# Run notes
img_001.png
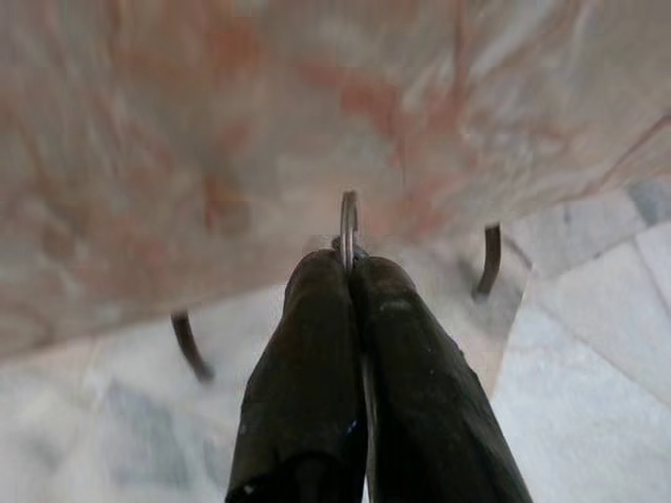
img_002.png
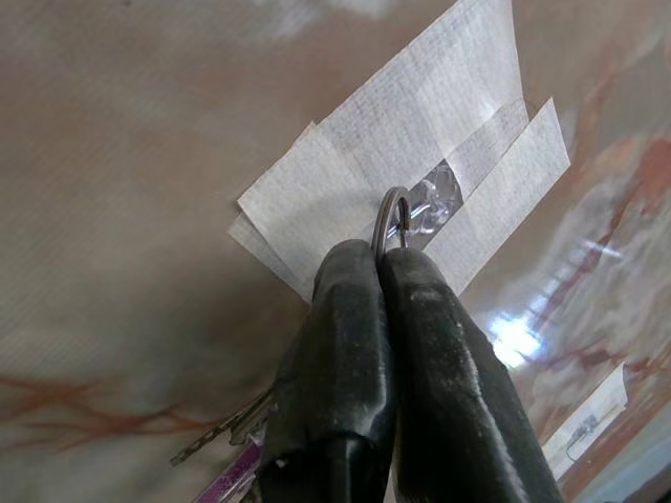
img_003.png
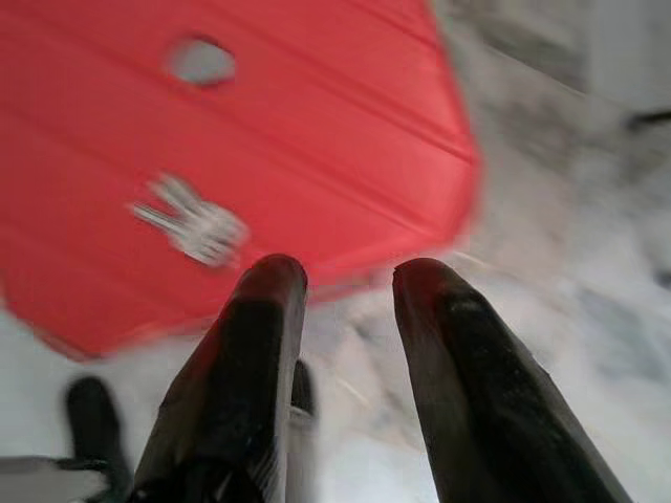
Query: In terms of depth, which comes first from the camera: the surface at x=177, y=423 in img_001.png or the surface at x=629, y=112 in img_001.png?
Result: The surface at x=629, y=112 in img_001.png
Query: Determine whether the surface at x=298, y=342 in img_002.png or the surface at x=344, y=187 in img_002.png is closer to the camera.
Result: The surface at x=298, y=342 in img_002.png
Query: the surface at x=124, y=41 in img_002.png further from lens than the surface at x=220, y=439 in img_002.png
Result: No
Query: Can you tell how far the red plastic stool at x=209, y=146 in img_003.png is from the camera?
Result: 224 millimeters
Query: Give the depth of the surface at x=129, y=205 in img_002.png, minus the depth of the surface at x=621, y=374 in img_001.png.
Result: -597 millimeters
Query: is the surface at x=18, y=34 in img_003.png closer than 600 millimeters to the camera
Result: Yes
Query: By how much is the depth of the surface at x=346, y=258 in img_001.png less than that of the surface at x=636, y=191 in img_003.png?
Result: 710 millimeters
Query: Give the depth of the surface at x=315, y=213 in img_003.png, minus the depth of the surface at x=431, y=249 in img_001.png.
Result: -528 millimeters
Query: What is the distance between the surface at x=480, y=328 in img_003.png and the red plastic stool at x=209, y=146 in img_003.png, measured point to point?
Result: 194 millimeters
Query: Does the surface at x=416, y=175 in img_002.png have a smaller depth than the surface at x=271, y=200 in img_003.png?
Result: Yes
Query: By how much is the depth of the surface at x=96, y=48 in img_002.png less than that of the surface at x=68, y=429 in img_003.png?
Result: 548 millimeters
